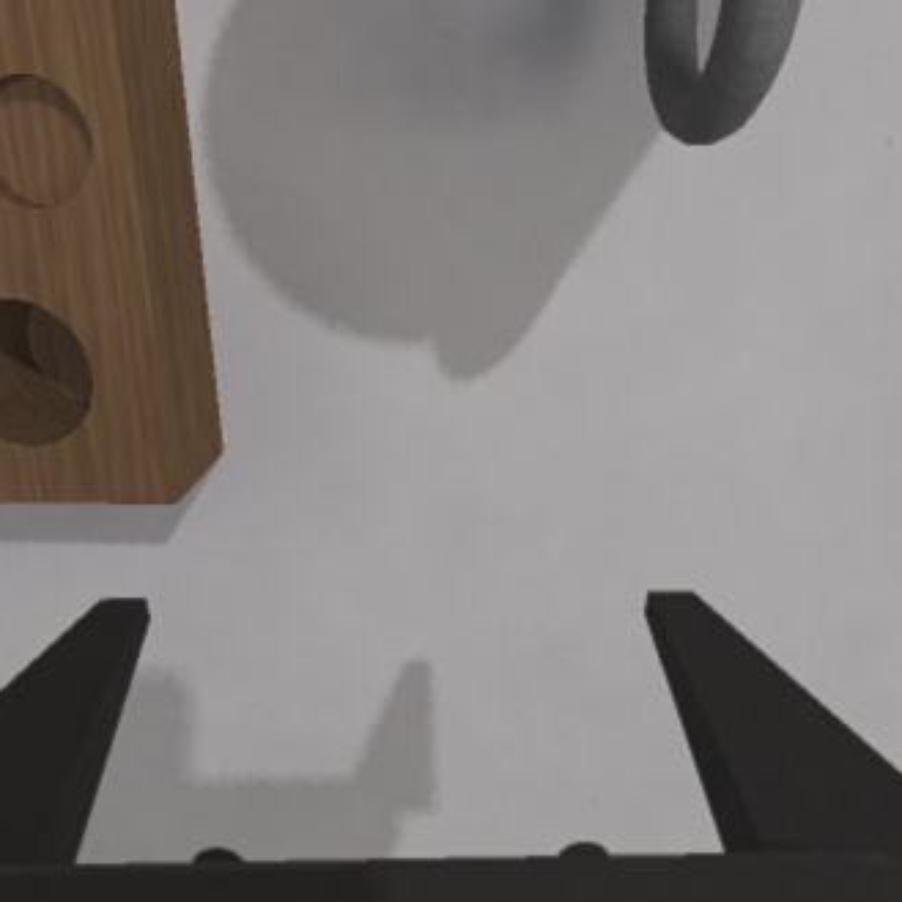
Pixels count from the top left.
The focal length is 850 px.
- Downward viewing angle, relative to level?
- around 71°
